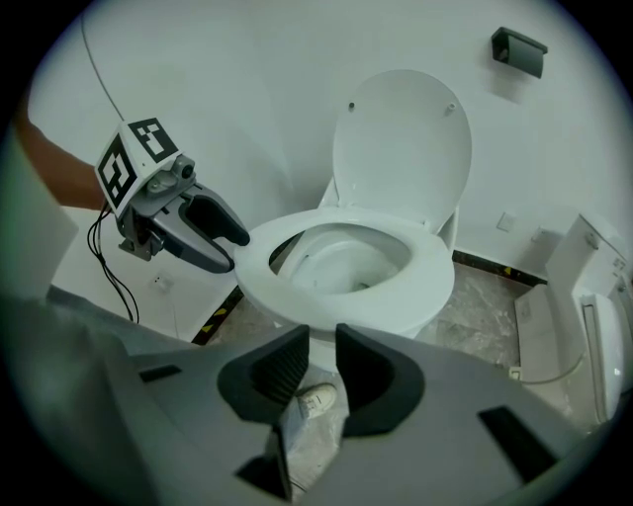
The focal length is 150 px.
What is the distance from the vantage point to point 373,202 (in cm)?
43.7

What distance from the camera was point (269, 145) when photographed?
2.424 ft

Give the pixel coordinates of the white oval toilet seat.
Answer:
(416,288)

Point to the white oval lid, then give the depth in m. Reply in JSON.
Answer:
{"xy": [402, 137], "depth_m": 0.295}

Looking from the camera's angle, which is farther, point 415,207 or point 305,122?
point 305,122

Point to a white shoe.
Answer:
[317,399]

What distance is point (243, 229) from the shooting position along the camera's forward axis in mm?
200

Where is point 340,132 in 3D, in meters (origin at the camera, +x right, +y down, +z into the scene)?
(0.062, -0.352, 0.371)

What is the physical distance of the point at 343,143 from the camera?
0.387 metres

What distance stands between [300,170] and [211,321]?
3.331 ft

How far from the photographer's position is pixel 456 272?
0.700 m

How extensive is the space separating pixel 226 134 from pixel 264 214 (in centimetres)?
48.1

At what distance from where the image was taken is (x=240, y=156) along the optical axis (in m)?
0.622

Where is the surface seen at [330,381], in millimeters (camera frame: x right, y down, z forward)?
(45, 531, 491)

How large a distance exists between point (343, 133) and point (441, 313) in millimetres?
864

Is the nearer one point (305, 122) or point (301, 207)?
point (305, 122)

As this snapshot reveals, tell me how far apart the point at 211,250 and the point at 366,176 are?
43.8cm

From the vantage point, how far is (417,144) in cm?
28.1

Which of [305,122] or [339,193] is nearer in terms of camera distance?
[339,193]

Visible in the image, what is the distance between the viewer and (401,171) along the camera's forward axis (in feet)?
1.127
